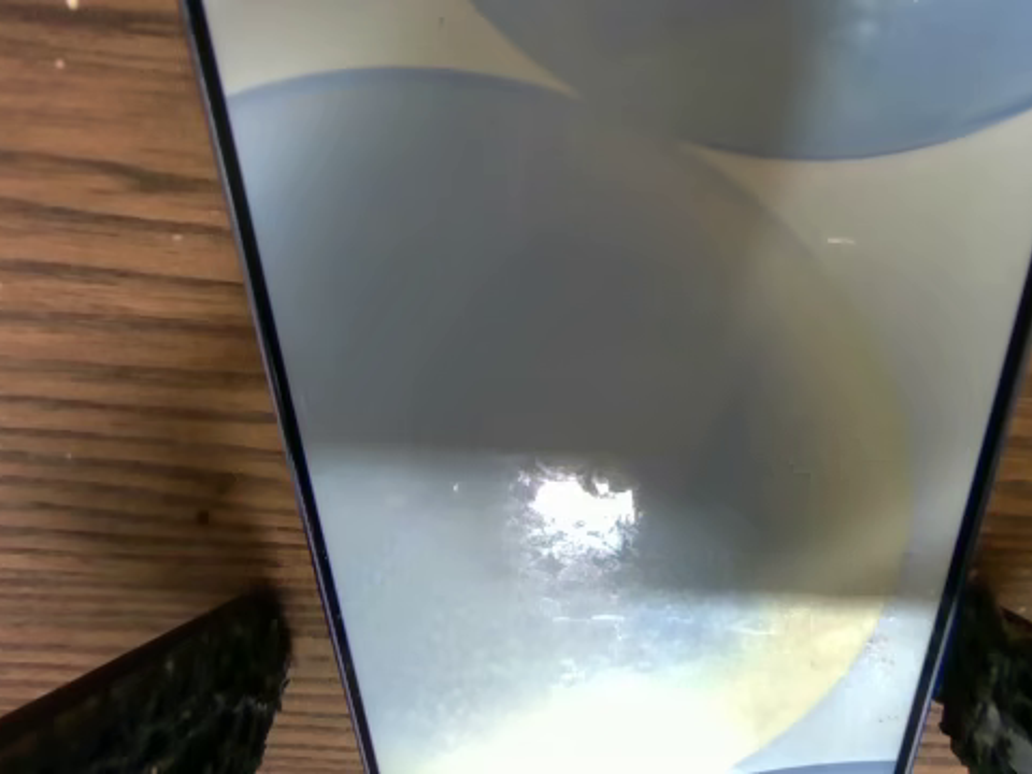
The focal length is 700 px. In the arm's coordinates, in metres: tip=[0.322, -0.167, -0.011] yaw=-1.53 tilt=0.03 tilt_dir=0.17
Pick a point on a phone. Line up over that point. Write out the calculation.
Phone: pixel (648, 233)
Going straight down, the gripper lands at: (615, 636)
Gap right in the picture ≈ 0.002 m
Gap up in the picture ≈ 0.055 m
Picture right, in the arm's axes = (cos(yaw), sin(yaw)) = (cos(-1.53), sin(-1.53)) = (0.041, -0.999)
Picture up, in the arm's axes = (-sin(yaw), cos(yaw)) = (0.999, 0.041)
Move = gap right * picture right + gap up * picture up = 0.002 * (0.041, -0.999) + 0.055 * (0.999, 0.041) = (0.055, 0.000) m
Target = tip + move = (0.322, -0.167) + (0.055, 0.000) = (0.377, -0.167) m
Length of the move = sqrt(0.055^2 + 0.000^2) = 0.055 m
Lined up to begin with (within 0.02 m)? 0.055 >= 0.02, so no
